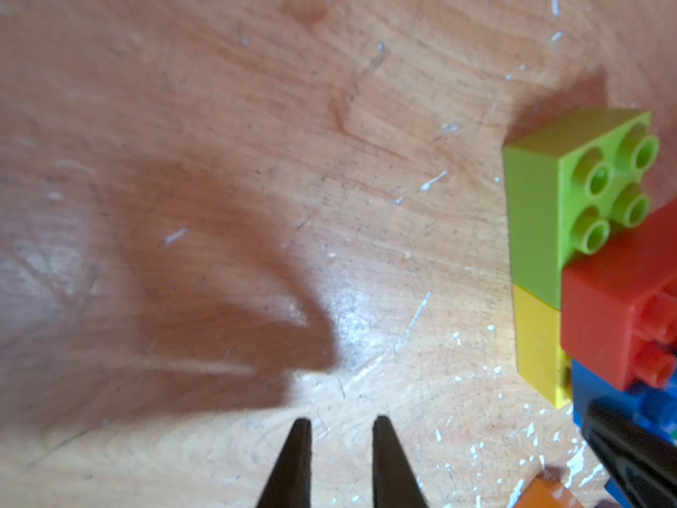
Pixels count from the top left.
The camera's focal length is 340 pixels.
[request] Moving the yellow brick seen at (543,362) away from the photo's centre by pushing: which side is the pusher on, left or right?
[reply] left
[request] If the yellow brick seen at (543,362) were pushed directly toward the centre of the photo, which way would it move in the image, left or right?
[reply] left
